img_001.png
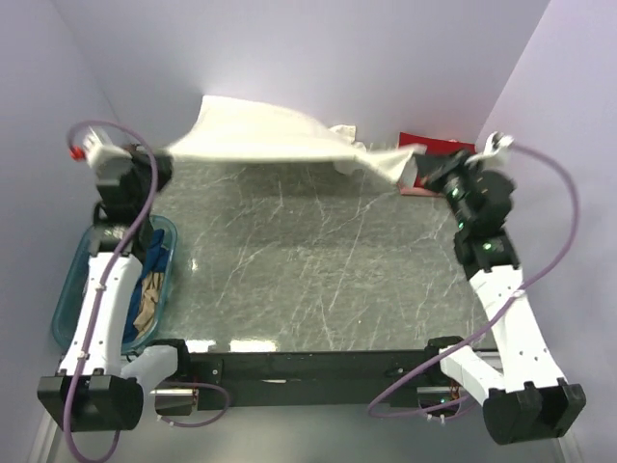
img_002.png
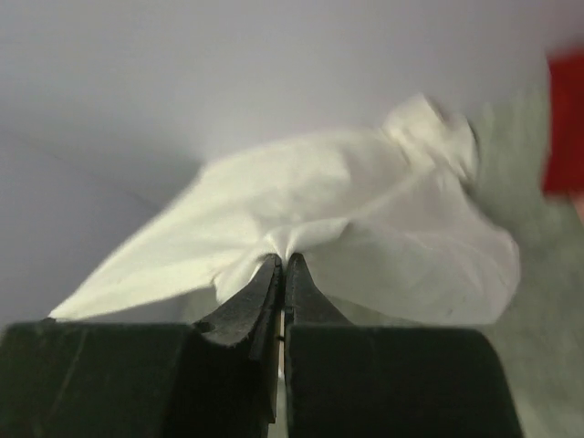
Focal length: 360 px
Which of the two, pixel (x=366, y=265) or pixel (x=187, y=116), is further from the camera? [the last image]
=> Pixel (x=187, y=116)
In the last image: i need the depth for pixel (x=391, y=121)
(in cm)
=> 59.3 centimeters
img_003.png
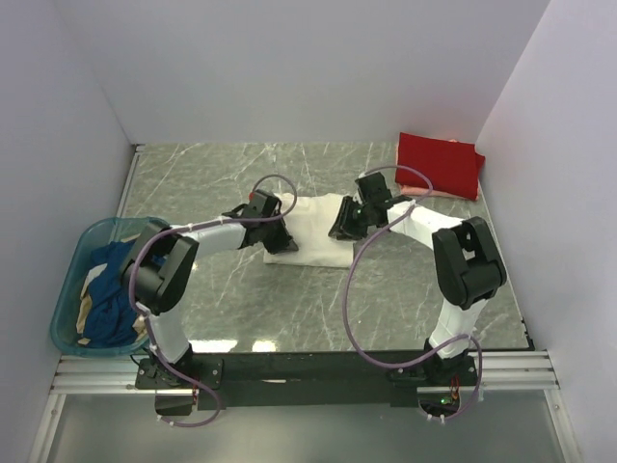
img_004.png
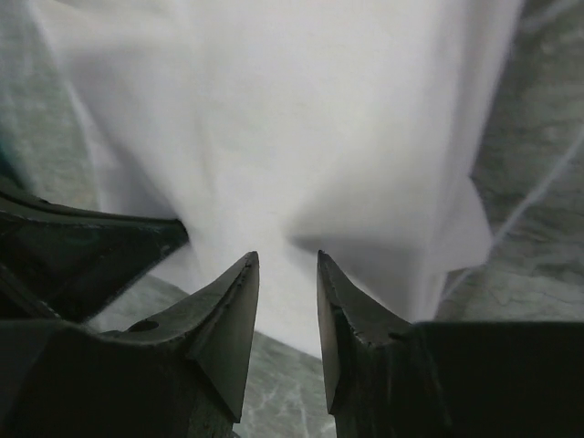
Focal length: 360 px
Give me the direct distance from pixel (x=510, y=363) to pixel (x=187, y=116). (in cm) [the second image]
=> 62.2 centimeters
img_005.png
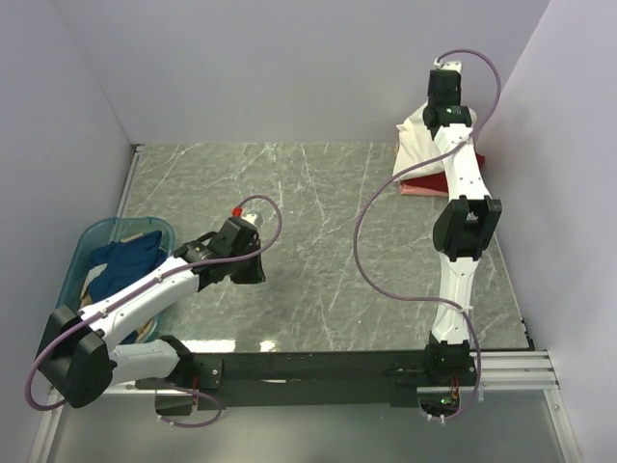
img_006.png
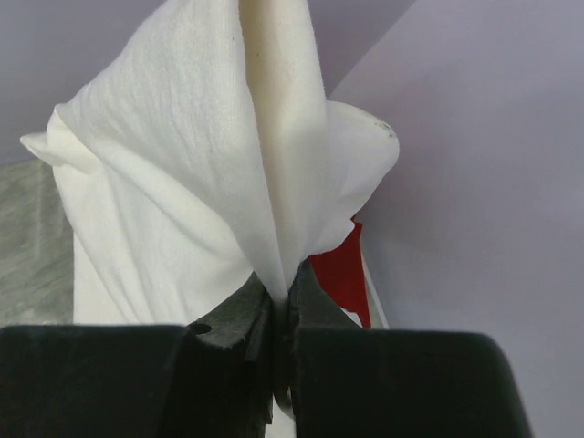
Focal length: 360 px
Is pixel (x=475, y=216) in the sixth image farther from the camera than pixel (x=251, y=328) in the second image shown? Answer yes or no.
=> Yes
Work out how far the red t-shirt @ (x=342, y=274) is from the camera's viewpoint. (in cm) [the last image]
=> 36.6 centimeters
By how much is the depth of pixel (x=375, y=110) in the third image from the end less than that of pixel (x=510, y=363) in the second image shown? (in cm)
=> 25.0 centimeters
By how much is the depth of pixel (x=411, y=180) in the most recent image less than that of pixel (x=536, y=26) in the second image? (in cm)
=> 7.5 centimeters
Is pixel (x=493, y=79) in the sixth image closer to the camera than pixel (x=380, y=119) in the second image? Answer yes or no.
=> Yes
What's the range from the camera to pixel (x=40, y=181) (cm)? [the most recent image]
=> 32.3 centimeters
